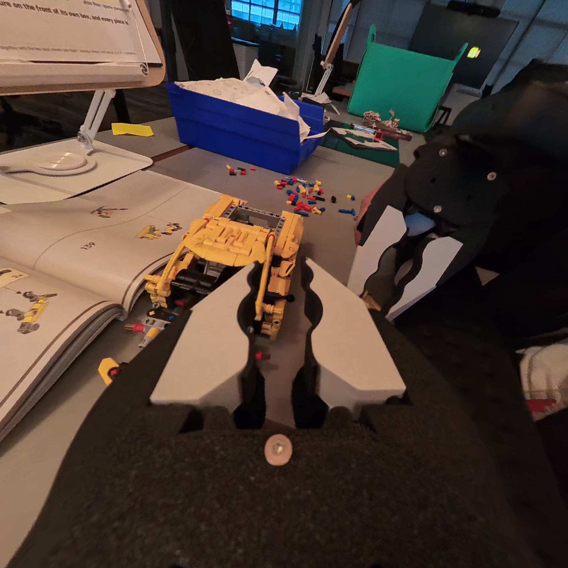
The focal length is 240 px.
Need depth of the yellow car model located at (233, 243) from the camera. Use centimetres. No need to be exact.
21 centimetres from the camera.
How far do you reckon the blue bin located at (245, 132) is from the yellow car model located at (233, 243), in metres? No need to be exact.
Around 0.37 metres, point to point.
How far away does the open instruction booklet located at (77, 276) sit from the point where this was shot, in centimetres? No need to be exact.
Its depth is about 21 centimetres.
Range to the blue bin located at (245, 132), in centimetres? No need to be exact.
It's 47 centimetres away.
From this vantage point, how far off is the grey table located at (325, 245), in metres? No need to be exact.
0.35 metres or so.
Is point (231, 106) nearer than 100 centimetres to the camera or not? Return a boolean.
true
